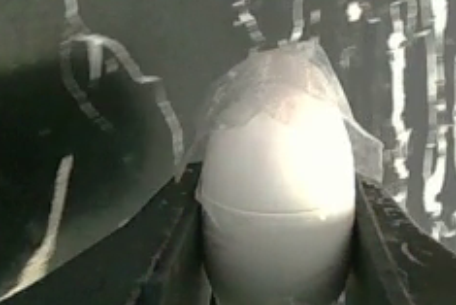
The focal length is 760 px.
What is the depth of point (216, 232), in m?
0.11
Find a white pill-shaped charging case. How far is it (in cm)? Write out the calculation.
Pixel: (278, 171)
Opposite edges: (202, 209), (354, 209)
Span in the image = 354 - 202 = 152 px
Physical span ≈ 2.3 cm
Depth = focal length × physical span / span in the image = 760 × 2.3 / 152 = 11.5 cm
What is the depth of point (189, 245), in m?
0.11
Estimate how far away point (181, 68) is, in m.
0.18
